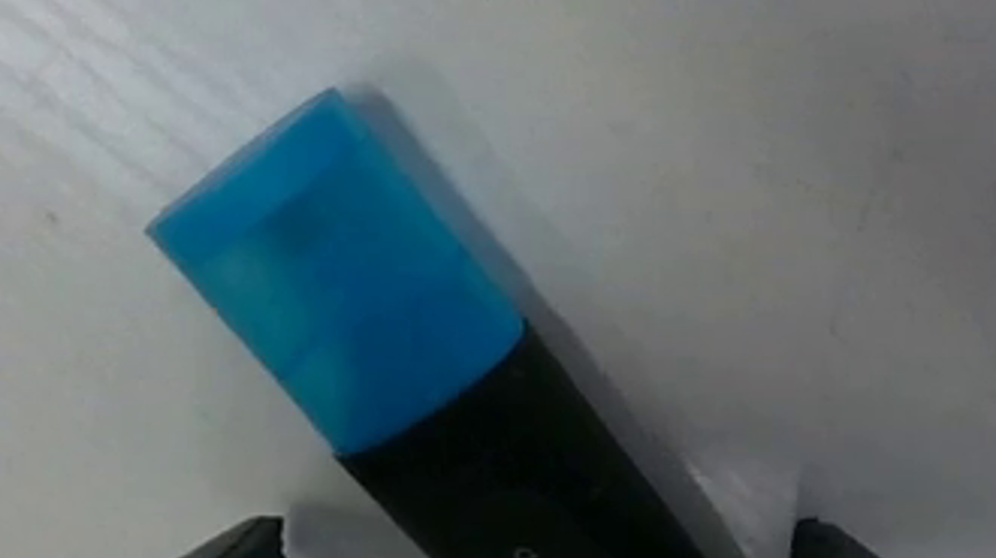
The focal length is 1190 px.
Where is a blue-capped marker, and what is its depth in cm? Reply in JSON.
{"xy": [309, 245], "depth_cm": 11.8}
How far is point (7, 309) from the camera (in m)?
0.142
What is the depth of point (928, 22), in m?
0.118
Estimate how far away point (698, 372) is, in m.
0.138
